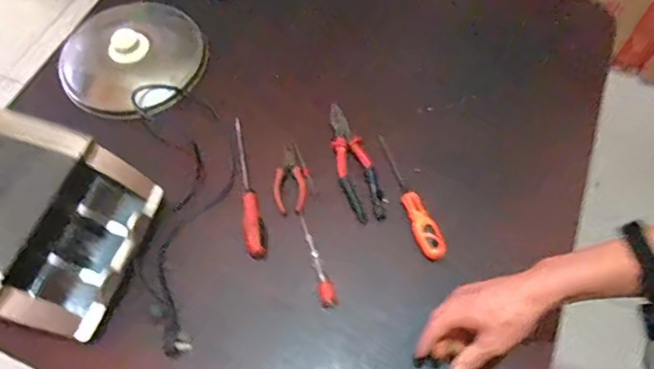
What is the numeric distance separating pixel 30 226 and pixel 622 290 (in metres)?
0.682

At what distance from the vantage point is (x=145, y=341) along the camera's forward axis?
2.163 ft

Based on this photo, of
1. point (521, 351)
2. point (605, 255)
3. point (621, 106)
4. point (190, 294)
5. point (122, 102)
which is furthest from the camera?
point (621, 106)

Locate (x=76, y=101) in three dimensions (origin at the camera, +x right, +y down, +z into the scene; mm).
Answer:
(-430, -142, 850)

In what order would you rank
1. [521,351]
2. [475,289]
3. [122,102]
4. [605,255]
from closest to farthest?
[605,255] < [475,289] < [521,351] < [122,102]

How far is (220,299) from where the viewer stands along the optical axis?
70.4 centimetres

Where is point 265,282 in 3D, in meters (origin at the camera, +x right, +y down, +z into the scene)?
(-0.088, 0.141, 0.714)

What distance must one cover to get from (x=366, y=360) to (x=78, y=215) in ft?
1.438

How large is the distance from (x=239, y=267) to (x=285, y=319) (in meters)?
0.102

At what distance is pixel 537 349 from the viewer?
626 millimetres

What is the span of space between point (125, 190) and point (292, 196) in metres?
0.244

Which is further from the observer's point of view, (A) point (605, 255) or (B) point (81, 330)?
(B) point (81, 330)

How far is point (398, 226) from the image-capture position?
73.8 centimetres

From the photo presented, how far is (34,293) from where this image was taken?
0.618 meters

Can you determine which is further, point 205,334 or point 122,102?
point 122,102

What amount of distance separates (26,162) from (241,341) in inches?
14.46

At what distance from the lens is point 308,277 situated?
28.10 inches

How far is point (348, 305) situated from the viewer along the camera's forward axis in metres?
0.689

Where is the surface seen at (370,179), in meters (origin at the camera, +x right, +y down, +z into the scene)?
(0.067, -0.008, 0.766)

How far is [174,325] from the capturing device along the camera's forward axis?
67.7 cm

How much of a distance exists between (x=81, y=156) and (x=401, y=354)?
1.637 ft

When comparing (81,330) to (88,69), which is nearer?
(81,330)

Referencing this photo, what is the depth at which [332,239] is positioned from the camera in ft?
2.401
